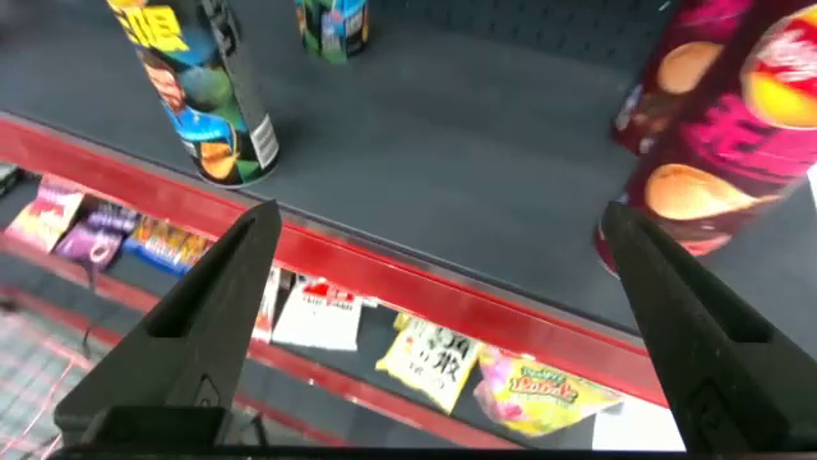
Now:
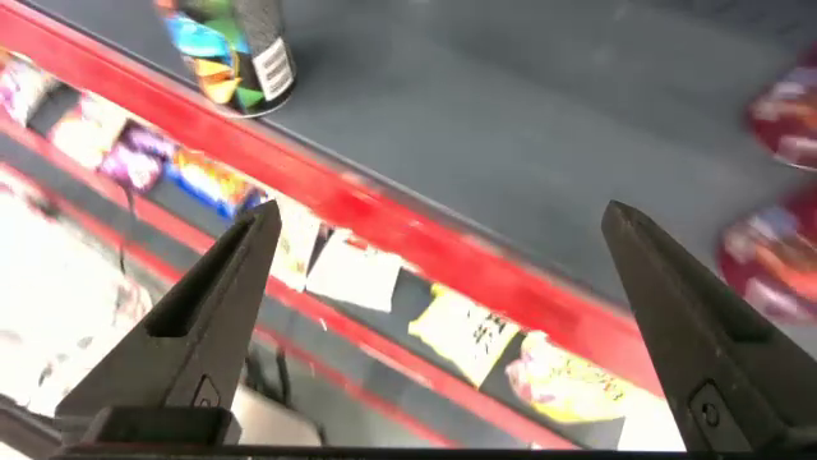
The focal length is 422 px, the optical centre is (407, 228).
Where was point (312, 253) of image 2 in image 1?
[275, 306]
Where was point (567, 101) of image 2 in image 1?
[465, 134]
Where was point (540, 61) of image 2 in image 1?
[441, 105]
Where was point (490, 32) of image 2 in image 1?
[398, 86]
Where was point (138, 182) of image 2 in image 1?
[96, 257]
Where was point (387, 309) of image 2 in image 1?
[353, 349]
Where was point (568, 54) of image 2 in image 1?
[464, 96]
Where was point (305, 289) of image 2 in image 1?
[272, 340]
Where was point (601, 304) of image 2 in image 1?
[503, 296]
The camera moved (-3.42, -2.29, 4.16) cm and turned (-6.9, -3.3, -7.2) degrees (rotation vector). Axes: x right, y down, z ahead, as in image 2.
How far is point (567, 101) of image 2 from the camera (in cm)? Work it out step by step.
Match in image 1: (465, 134)
Lens distortion: small
With the camera's turn undone = (465, 134) rotated by (6.9, 3.3, 7.2) degrees = (508, 88)
Parallax in x = 508 - 567 = -59 px
Pixels from centre = 508 - 407 = 101 px
Depth = (focal length * move right - pixels from centre * move ahead) / parallax = (422 * (-3.42) - 101 * 4.16) / (-59) = (-1443.24 - 420.16) / (-59) = -1863.4 / (-59) = 31.6 cm
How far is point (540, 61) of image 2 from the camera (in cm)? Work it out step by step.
Match in image 1: (441, 105)
Lens distortion: small
With the camera's turn undone = (441, 105) rotated by (6.9, 3.3, 7.2) degrees = (487, 54)
Parallax in x = 487 - 540 = -53 px
Pixels from centre = 487 - 407 = 80 px
Depth = (focal length * move right - pixels from centre * move ahead) / parallax = (422 * (-3.42) - 80 * 4.16) / (-53) = (-1443.24 - 332.8) / (-53) = -1776.04 / (-53) = 33.5 cm
